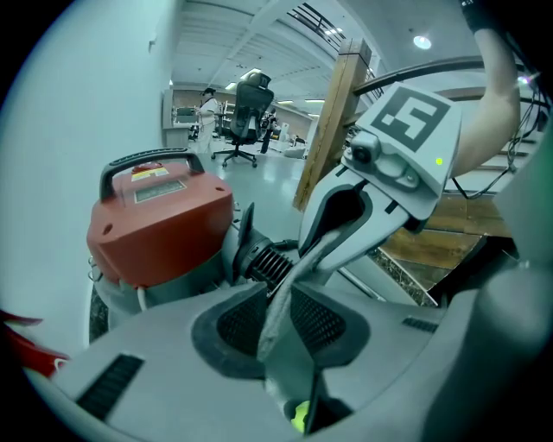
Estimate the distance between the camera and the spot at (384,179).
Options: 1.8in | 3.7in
3.7in
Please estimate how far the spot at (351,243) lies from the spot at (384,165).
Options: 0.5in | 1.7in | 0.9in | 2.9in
2.9in
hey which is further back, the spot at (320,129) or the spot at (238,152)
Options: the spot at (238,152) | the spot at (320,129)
the spot at (238,152)
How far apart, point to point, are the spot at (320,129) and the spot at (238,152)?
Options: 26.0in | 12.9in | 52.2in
52.2in
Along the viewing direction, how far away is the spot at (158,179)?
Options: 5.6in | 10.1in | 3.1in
5.6in
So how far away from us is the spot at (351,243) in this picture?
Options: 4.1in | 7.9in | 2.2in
4.1in
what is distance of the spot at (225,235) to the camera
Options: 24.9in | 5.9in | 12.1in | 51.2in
5.9in
